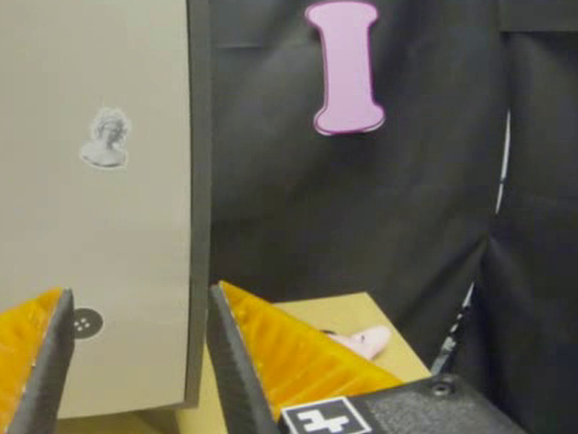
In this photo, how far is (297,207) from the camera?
974mm

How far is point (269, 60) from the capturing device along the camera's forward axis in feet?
2.732

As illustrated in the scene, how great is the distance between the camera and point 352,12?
32.38 inches

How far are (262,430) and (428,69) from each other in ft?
3.121

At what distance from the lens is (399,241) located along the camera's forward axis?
3.487 feet

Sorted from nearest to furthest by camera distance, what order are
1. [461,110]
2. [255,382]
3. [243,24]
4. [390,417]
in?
[390,417], [255,382], [243,24], [461,110]

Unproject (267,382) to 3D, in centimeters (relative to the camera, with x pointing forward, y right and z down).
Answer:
(11.0, -0.2, 4.8)

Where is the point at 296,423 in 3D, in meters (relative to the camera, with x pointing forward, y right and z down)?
(0.086, 0.005, 0.048)

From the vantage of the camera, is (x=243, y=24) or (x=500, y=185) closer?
(x=243, y=24)

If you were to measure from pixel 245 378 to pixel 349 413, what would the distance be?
0.106ft

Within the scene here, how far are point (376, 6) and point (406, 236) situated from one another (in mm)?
577

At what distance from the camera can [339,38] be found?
83.9cm

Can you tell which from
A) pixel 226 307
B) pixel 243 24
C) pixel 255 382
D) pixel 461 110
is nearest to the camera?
pixel 255 382

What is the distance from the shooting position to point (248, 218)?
96.2 centimetres

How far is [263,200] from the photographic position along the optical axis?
3.120 feet

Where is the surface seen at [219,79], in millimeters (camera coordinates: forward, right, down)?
(828, -127, -298)

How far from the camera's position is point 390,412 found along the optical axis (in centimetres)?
8.9

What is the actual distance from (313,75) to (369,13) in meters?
0.191

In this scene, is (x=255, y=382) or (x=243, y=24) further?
(x=243, y=24)

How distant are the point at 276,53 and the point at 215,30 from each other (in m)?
0.129

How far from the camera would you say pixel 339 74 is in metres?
0.869

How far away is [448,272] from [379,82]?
0.580 metres
